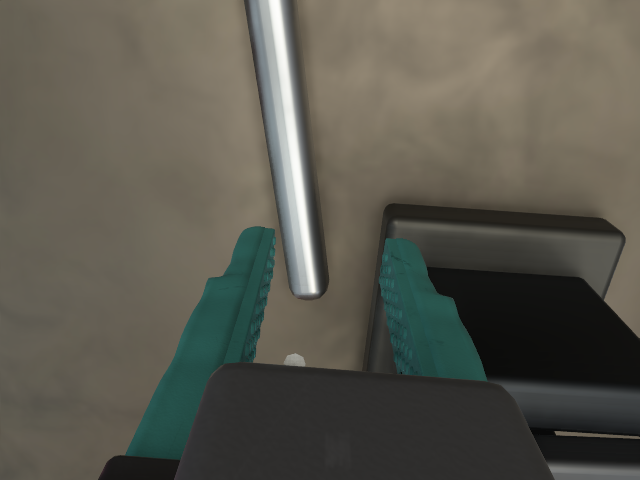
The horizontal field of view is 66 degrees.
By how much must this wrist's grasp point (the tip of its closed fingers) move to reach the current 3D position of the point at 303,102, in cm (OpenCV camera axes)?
(-1.2, -7.8, 9.1)

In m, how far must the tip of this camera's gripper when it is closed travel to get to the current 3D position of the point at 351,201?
0.140

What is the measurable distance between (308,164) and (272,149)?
0.021 meters

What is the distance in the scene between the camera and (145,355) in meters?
0.360

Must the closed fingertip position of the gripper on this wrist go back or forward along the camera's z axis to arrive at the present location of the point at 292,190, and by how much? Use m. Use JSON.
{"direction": "forward", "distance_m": 0.106}

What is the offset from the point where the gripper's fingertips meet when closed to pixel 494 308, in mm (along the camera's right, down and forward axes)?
(86, 30, 80)

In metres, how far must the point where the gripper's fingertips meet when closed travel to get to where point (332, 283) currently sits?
0.164

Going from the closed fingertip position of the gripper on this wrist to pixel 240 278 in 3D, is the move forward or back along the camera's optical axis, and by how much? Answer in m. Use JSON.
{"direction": "back", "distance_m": 0.040}

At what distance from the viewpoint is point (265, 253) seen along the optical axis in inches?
5.75

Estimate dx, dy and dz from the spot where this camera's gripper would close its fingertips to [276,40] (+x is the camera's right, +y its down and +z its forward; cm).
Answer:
(-2.4, -10.4, 7.3)

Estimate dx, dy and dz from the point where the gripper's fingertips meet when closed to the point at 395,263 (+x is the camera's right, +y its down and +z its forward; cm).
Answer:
(2.0, 0.2, -2.1)

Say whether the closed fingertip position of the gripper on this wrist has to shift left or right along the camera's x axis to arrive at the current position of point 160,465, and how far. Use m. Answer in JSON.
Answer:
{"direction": "left", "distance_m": 0.026}

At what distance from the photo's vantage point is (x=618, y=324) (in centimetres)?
24.3

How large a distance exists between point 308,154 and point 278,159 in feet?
0.055

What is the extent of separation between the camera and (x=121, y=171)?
0.982ft

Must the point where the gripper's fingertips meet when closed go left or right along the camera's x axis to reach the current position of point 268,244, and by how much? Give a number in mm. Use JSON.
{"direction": "left", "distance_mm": 19}

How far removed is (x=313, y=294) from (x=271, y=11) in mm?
161

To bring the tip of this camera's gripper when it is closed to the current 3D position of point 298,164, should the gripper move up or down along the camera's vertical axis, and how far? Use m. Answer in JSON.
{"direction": "up", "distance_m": 0.047}

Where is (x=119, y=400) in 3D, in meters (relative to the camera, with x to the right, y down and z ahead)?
(-0.155, 0.124, 0.379)

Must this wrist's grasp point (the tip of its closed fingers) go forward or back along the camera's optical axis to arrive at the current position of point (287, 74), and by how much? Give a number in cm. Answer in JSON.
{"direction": "forward", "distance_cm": 8.0}
